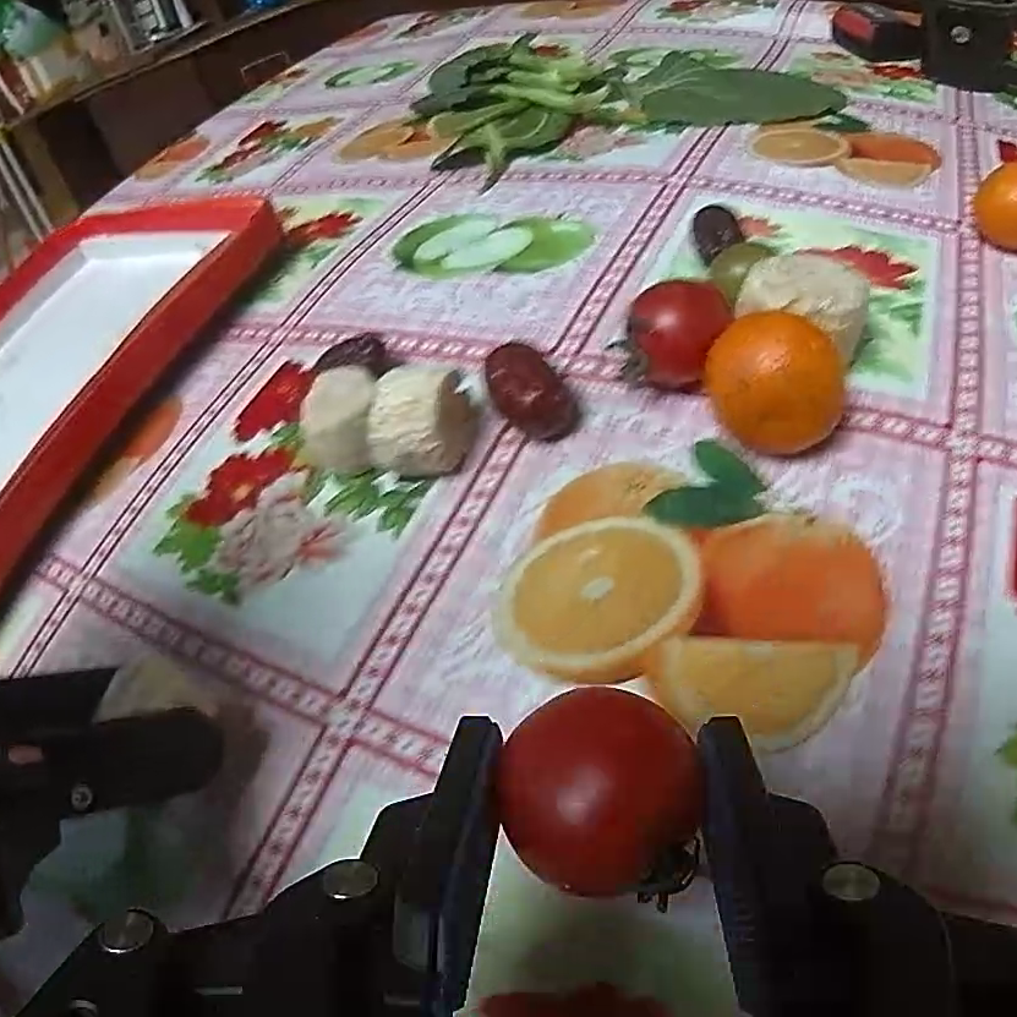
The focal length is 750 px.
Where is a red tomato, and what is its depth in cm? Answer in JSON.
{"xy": [599, 780], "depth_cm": 10.0}
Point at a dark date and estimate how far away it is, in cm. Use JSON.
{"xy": [524, 388], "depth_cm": 19.6}
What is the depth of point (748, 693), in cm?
15.5
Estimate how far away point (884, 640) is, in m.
0.157
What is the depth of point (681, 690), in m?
0.158
